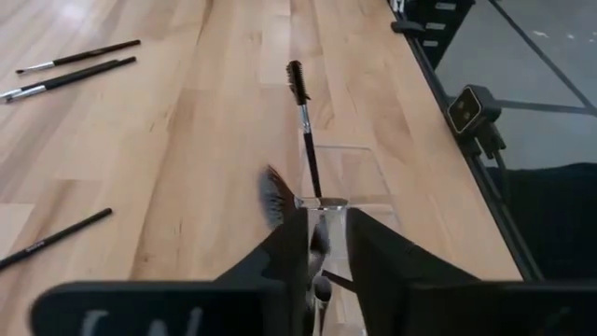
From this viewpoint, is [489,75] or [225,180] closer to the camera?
[225,180]

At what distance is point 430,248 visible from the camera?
0.281 metres

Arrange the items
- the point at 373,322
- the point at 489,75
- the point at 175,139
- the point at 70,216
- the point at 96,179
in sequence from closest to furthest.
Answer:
1. the point at 373,322
2. the point at 70,216
3. the point at 96,179
4. the point at 175,139
5. the point at 489,75

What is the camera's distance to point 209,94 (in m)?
0.375

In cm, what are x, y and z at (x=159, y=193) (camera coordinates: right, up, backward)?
(-13.3, -2.1, -28.2)

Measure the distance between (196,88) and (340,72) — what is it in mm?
200

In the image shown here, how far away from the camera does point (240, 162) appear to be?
12.44 inches

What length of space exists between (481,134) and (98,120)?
16.94 inches

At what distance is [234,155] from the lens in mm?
321

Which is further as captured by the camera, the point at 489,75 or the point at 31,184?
the point at 489,75

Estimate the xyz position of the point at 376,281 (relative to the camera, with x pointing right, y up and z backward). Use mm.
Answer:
(19, -28, -75)

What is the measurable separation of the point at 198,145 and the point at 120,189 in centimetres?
8.5

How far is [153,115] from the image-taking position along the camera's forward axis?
0.342 m

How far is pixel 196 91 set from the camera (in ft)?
1.231

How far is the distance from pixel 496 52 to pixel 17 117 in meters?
2.918

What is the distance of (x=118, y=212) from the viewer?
0.873ft

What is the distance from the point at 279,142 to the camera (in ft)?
1.116

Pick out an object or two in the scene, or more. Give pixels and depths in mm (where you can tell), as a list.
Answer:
- thin brush handle (319,245)
- fan brush (272,197)
- spoolie brush (297,77): 207 mm
